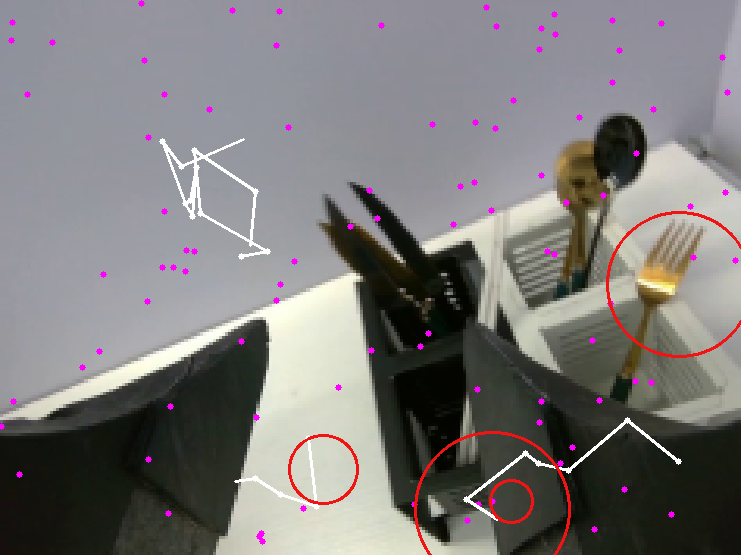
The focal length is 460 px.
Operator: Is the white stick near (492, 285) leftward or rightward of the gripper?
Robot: Right
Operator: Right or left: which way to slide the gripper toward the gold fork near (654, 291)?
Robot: Right
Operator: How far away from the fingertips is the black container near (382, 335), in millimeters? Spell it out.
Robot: Two hundred eight millimetres
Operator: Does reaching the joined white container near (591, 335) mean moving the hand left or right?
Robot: Right
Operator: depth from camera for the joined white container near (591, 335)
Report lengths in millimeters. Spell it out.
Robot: Three hundred twenty-four millimetres
